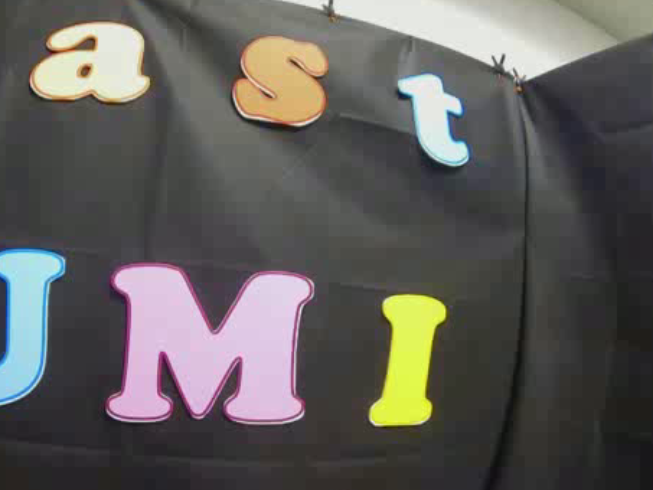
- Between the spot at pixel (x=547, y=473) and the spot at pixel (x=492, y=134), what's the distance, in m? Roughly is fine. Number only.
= 1.07
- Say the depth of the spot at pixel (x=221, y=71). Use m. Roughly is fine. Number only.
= 0.96
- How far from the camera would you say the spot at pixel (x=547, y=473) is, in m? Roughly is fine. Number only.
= 0.98
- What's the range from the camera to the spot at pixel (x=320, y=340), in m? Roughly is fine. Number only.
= 0.90
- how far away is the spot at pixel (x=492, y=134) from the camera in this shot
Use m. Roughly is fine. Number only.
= 1.27
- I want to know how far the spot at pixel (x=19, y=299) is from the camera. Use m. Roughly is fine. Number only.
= 0.68
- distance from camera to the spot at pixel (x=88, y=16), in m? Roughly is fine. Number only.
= 0.87
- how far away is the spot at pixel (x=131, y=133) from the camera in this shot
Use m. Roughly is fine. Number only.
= 0.84
